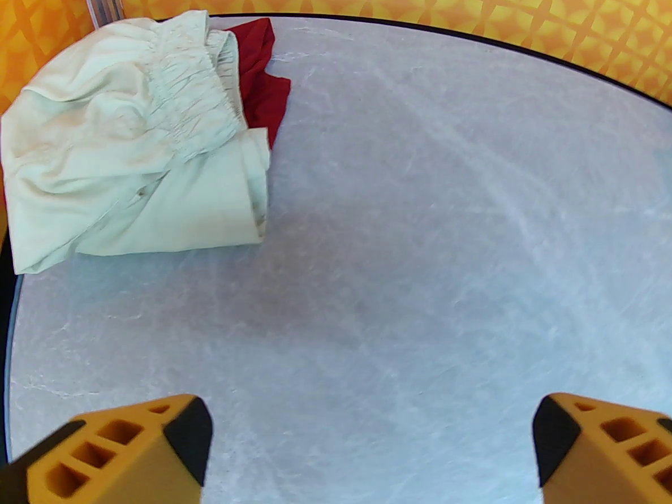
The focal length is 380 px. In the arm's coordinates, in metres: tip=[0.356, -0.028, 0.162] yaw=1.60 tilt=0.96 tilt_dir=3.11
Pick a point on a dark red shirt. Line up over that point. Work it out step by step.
Dark red shirt: pixel (263, 77)
Spot straight below the gripper: (321, 405)
Error right in the image ~ -0.065 m
Error up in the image ~ 0.282 m
Image right, in the arm's axes = (cos(yaw), sin(yaw)) = (cos(1.60), sin(1.60)) = (-0.029, 1.000)
Image up, in the arm's axes = (-sin(yaw), cos(yaw)) = (-1.000, -0.029)
Move = error right * image right + error up * image up = -0.065 * (-0.029, 1.000) + 0.282 * (-1.000, -0.029) = (-0.280, -0.073) m
Goal = tip + move = (0.356, -0.028) + (-0.280, -0.073) = (0.076, -0.101) m
Distance to move = sqrt((-0.280)**2 + (-0.073)**2) = 0.289 m
Lined up already (within 0.02 m)? 0.289 >= 0.02, so no
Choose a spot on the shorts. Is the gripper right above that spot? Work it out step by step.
Shorts: pixel (130, 151)
Spot straight below the gripper: (321, 405)
Error right in the image ~ -0.140 m
Error up in the image ~ 0.147 m
Image right, in the arm's axes = (cos(yaw), sin(yaw)) = (cos(1.60), sin(1.60)) = (-0.029, 1.000)
Image up, in the arm's axes = (-sin(yaw), cos(yaw)) = (-1.000, -0.029)
Move = error right * image right + error up * image up = -0.140 * (-0.029, 1.000) + 0.147 * (-1.000, -0.029) = (-0.143, -0.144) m
Goal = tip + move = (0.356, -0.028) + (-0.143, -0.144) = (0.213, -0.172) m
Distance to move = sqrt((-0.143)**2 + (-0.144)**2) = 0.203 m
Lined up (within 0.02 m)? 0.203 >= 0.02, so no
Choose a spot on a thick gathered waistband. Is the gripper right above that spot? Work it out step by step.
Thick gathered waistband: pixel (195, 88)
Spot straight below the gripper: (321, 405)
Error right in the image ~ -0.101 m
Error up in the image ~ 0.200 m
Image right, in the arm's axes = (cos(yaw), sin(yaw)) = (cos(1.60), sin(1.60)) = (-0.029, 1.000)
Image up, in the arm's axes = (-sin(yaw), cos(yaw)) = (-1.000, -0.029)
Move = error right * image right + error up * image up = -0.101 * (-0.029, 1.000) + 0.200 * (-1.000, -0.029) = (-0.197, -0.107) m
Goal = tip + move = (0.356, -0.028) + (-0.197, -0.107) = (0.159, -0.135) m
Distance to move = sqrt((-0.197)**2 + (-0.107)**2) = 0.224 m
Lined up (within 0.02 m)? 0.224 >= 0.02, so no
